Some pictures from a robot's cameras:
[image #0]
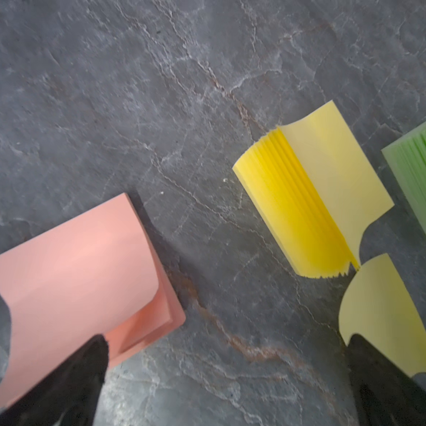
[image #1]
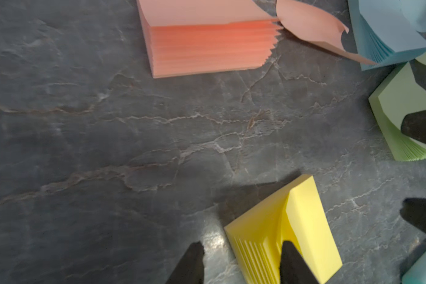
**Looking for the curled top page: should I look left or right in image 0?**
right

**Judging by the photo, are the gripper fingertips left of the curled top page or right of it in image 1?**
left

